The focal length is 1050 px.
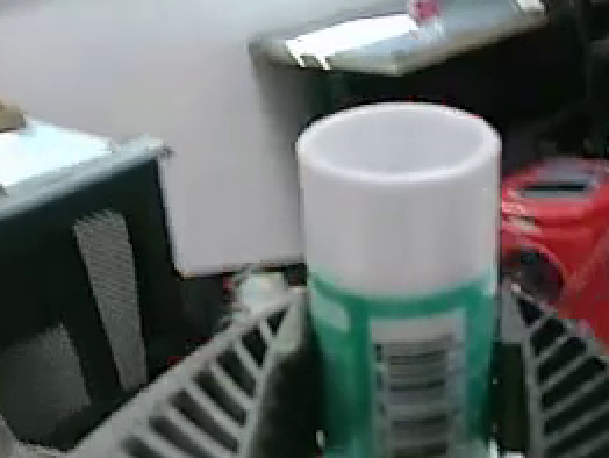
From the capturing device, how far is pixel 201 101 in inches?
99.82

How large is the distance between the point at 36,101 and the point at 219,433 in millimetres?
2354

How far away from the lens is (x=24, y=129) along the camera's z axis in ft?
6.985

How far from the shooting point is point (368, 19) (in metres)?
2.667

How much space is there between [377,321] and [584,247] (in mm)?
2010

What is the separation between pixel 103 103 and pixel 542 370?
7.826ft

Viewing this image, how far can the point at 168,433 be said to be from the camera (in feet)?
0.341

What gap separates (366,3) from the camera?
8.934 ft

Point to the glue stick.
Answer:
(403,370)

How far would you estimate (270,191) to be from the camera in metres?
2.651

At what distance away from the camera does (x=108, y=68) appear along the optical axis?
242.6 centimetres

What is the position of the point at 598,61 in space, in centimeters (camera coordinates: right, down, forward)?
(67.1, -38.0, 232.6)

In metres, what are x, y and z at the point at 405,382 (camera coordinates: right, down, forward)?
(0.011, 0.017, 0.116)

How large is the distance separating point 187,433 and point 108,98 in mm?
2390

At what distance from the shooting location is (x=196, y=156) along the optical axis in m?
2.546
